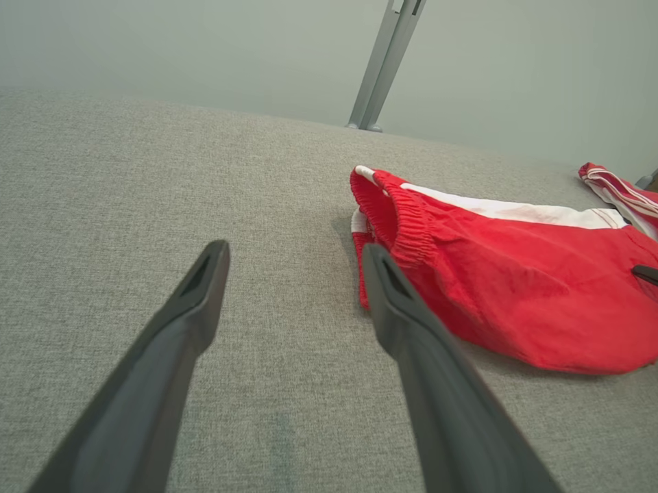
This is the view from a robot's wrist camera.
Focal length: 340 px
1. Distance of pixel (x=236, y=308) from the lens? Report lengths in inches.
Roughly 7.9 in.
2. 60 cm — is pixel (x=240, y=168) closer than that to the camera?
Yes
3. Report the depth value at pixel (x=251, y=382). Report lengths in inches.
I'd say 7.0 in.
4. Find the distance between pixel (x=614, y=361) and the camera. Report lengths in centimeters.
It's roughly 23.9 cm from the lens.
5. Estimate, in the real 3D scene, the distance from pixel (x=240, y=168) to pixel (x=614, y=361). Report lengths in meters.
My estimate is 0.315 m.
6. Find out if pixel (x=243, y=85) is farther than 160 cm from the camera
No
